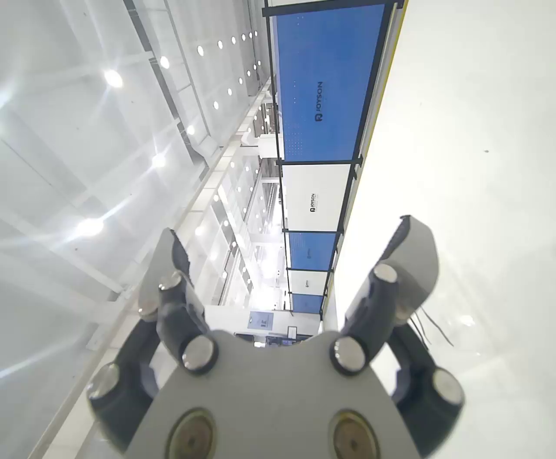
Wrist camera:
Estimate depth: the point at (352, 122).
Close to 223.5 centimeters.
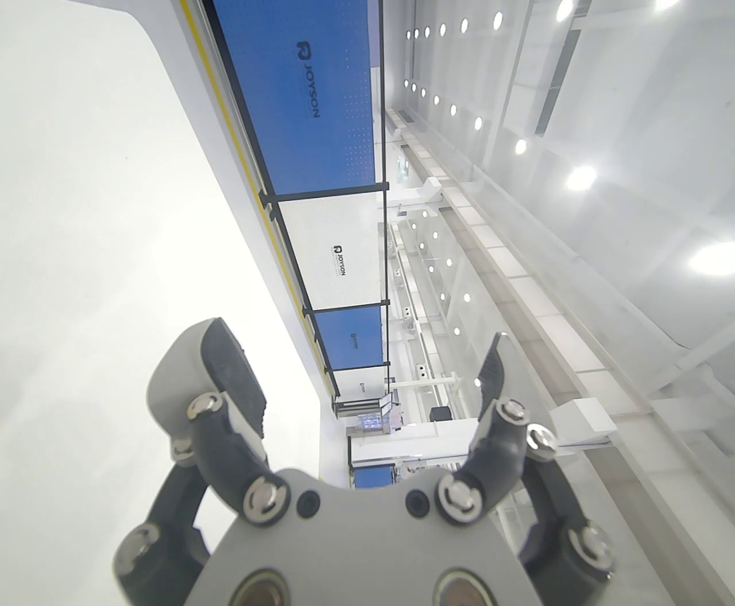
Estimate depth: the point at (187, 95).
Close to 132.5 centimeters.
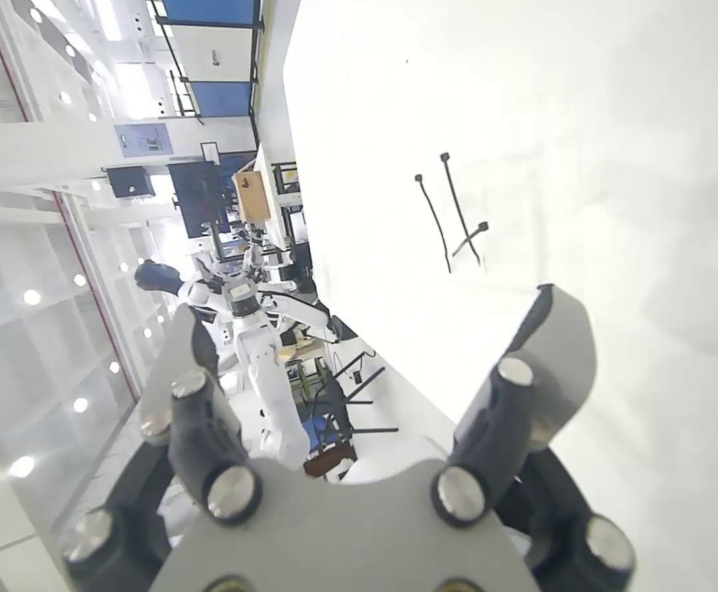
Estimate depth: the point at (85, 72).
Close to 457.2 centimeters.
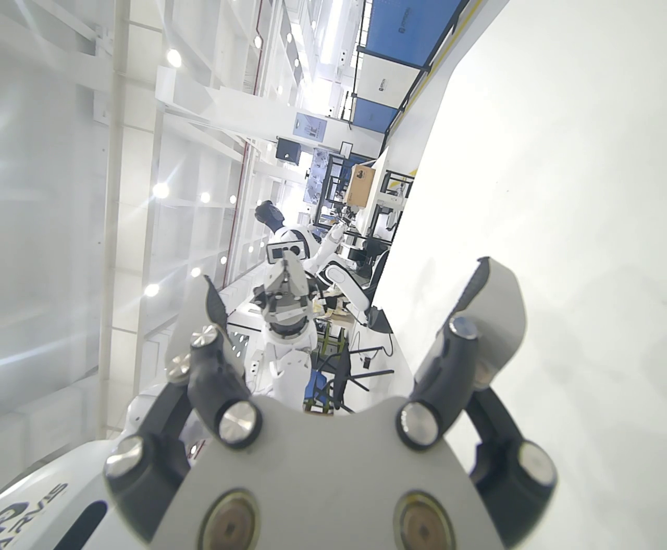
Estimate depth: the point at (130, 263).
Close to 311.5 centimeters.
